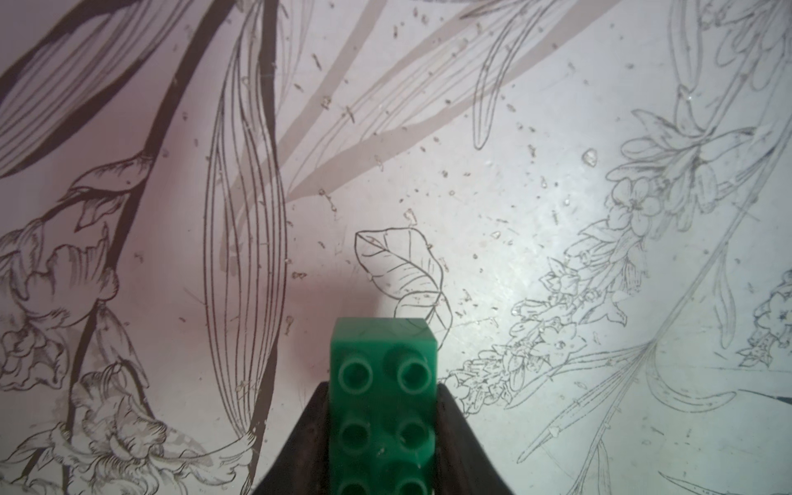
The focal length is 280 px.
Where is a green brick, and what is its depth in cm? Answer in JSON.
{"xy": [383, 351], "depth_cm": 8.2}
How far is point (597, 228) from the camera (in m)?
0.113
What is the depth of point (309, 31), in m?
0.097
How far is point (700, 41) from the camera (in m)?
0.097
